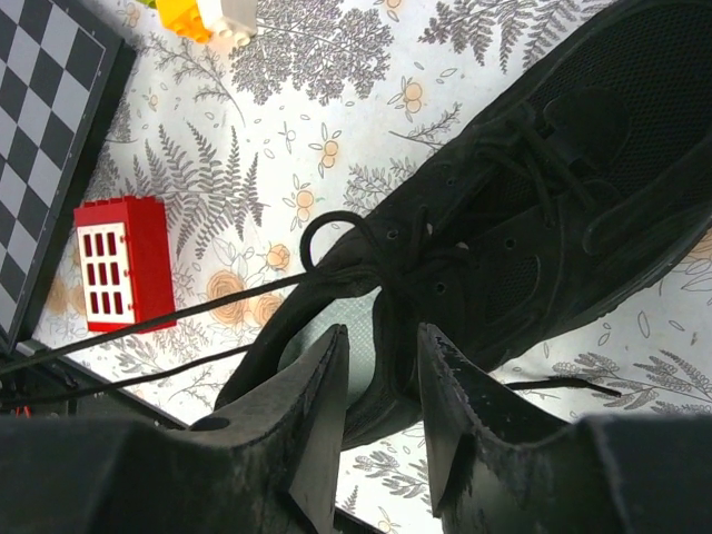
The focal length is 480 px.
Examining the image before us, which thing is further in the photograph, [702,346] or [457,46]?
[457,46]

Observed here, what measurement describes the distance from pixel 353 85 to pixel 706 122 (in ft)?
0.62

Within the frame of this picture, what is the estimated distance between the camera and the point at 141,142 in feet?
1.26

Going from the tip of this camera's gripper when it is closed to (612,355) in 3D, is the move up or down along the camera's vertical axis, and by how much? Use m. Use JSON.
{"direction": "down", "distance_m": 0.024}

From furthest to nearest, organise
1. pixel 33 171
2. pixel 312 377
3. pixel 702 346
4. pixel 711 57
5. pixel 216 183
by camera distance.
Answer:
pixel 33 171, pixel 216 183, pixel 702 346, pixel 711 57, pixel 312 377

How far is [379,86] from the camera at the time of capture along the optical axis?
0.28 metres

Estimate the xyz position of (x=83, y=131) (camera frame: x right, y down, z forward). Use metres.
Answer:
(-0.209, -0.104, 0.382)

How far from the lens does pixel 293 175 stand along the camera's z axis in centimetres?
31.5

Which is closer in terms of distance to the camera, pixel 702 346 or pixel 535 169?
pixel 535 169

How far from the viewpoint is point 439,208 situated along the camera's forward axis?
177 millimetres

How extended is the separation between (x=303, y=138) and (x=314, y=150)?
0.01 m

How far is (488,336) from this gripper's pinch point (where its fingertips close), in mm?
55

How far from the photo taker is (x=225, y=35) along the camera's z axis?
1.003 ft

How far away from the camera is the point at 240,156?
335 millimetres

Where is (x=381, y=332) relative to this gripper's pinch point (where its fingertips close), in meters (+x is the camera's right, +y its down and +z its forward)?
(0.001, 0.005, 0.036)

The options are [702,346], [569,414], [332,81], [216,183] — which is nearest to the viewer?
[702,346]

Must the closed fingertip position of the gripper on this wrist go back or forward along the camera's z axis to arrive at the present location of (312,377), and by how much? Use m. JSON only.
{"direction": "back", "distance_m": 0.051}

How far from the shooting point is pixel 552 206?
16.8 centimetres

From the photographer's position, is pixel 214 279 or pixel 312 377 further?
pixel 214 279

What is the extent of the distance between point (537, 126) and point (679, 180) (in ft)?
0.17

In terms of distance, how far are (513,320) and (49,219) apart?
400 mm

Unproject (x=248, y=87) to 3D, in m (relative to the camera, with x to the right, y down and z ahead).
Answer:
(-0.071, -0.120, 0.326)

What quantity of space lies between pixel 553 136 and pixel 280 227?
197 millimetres

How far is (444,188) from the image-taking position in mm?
179

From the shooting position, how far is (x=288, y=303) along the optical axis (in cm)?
21.0

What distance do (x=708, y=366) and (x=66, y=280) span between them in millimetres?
489

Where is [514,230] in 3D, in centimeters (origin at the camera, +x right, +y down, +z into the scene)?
(5.8, -1.3, 17.4)
